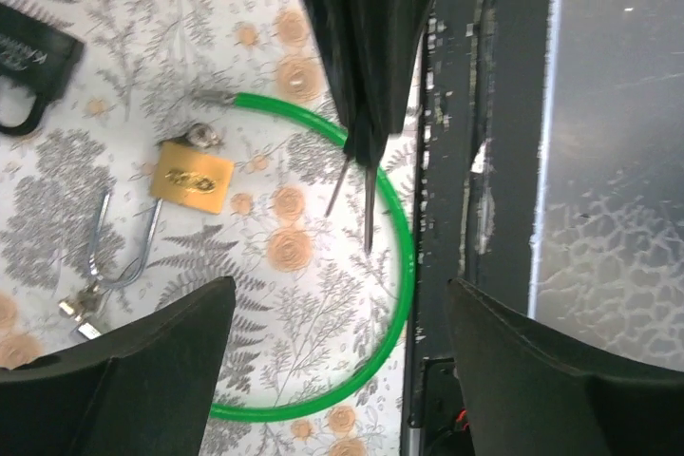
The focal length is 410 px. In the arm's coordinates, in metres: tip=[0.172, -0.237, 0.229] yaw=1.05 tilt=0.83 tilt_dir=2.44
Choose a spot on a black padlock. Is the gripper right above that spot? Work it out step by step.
Black padlock: at (22, 62)
Going straight down, the gripper lands at: (294, 239)
Gap right in the picture ≈ -0.193 m
Gap up in the picture ≈ 0.130 m
Picture right, in the arm's axes = (cos(yaw), sin(yaw)) = (cos(1.05), sin(1.05)) = (0.498, 0.867)
Picture up, in the arm's axes = (-sin(yaw), cos(yaw)) = (-0.867, 0.498)
Move = gap right · picture right + gap up · picture up = -0.193 · (0.498, 0.867) + 0.130 · (-0.867, 0.498) = (-0.209, -0.103) m
New position = tip + move = (0.172, -0.237) + (-0.209, -0.103) = (-0.037, -0.340) m
Length of the move = √((-0.209)² + (-0.103)²) = 0.233 m
Lined up (within 0.02 m)? 0.233 ≥ 0.02, so no
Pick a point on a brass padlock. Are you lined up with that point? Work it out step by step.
Brass padlock: at (191, 178)
Going straight down, the gripper lands at: (294, 239)
Gap right in the picture ≈ -0.084 m
Gap up in the picture ≈ 0.051 m
Picture right, in the arm's axes = (cos(yaw), sin(yaw)) = (cos(1.05), sin(1.05)) = (0.498, 0.867)
Picture up, in the arm's axes = (-sin(yaw), cos(yaw)) = (-0.867, 0.498)
Move = gap right · picture right + gap up · picture up = -0.084 · (0.498, 0.867) + 0.051 · (-0.867, 0.498) = (-0.086, -0.047) m
New position = tip + move = (0.172, -0.237) + (-0.086, -0.047) = (0.086, -0.284) m
Length of the move = √((-0.086)² + (-0.047)²) = 0.098 m
Lined up (within 0.02 m)? 0.098 ≥ 0.02, so no
